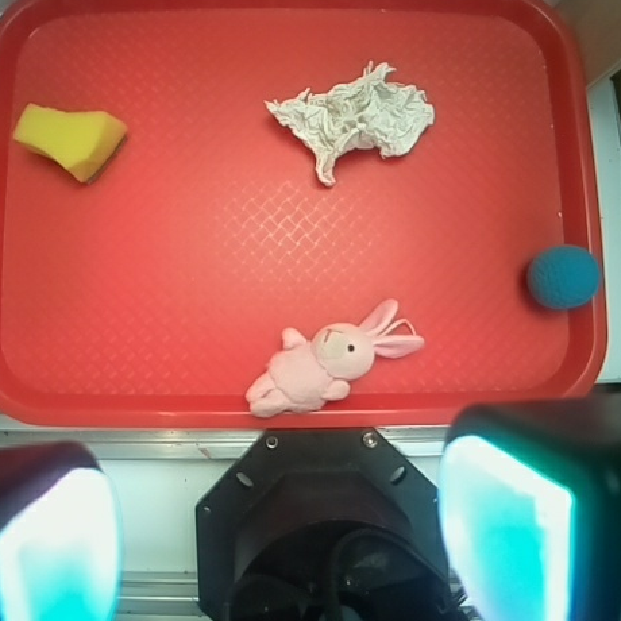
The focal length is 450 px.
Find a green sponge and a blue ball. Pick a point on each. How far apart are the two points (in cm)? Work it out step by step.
Green sponge: at (70, 138), depth ≈ 26.3 cm
Blue ball: at (563, 277), depth ≈ 26.4 cm
Offset across the image ≈ 31.1 cm
Depth offset = 26.4 − 26.3 = 0.1 cm
Distance = √(offset across the image² + depth offset²) = √(31.1² + 0.1²) = 31.1 cm
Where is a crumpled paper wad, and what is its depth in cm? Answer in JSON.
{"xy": [354, 118], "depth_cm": 27.4}
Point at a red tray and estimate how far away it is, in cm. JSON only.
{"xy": [185, 347], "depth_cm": 28.1}
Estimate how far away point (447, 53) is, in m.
0.296
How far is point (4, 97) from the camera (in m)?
0.285
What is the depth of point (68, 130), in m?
0.263
